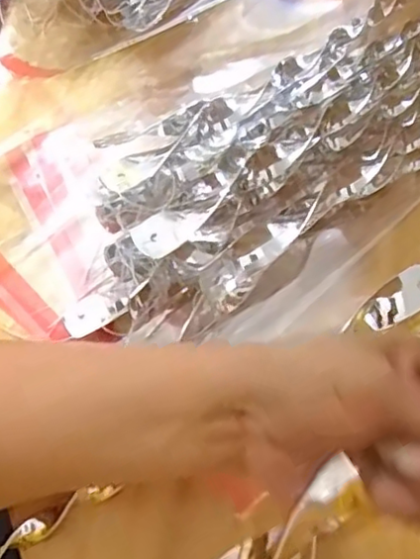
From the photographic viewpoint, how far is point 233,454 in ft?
0.81

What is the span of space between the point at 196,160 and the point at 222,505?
0.20 metres

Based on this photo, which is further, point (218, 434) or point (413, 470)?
point (218, 434)

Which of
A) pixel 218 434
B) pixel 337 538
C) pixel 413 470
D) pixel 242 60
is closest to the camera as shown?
pixel 413 470

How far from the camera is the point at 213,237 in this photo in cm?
37.0

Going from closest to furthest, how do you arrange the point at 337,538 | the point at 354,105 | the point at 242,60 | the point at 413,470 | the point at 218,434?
the point at 413,470, the point at 218,434, the point at 337,538, the point at 354,105, the point at 242,60

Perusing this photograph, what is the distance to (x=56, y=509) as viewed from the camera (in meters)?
0.33

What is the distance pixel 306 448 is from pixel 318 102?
9.44 inches

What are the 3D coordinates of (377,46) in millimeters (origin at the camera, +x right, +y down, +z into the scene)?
(119, -167, 417)

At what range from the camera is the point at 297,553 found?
313mm

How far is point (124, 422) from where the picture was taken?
0.26 meters

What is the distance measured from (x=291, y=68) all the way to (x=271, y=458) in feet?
0.86

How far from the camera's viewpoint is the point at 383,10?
0.43 meters

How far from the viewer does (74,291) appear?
1.234 ft

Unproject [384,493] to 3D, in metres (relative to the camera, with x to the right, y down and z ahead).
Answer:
(0.060, 0.073, 0.215)

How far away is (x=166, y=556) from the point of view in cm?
32.9

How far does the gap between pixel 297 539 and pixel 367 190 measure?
0.670ft

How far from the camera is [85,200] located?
15.78 inches

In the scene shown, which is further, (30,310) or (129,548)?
(30,310)

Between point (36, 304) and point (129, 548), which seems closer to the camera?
point (129, 548)

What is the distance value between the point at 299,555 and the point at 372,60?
314 millimetres

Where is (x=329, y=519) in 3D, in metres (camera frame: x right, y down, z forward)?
(0.059, 0.117, 0.312)

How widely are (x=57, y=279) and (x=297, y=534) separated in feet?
0.64
